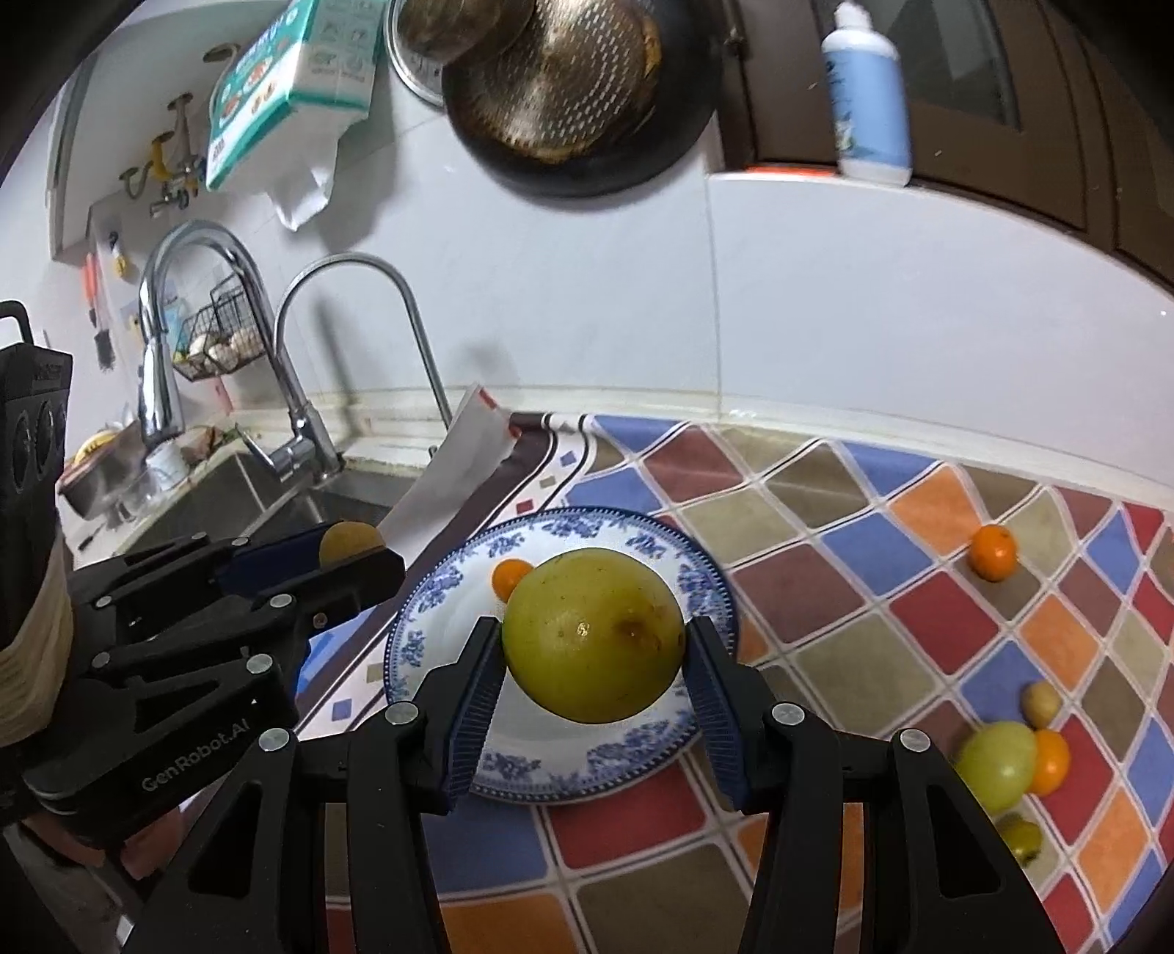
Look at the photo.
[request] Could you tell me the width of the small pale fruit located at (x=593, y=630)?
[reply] 0.044 m
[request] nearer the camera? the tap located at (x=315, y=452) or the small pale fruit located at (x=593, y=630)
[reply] the small pale fruit
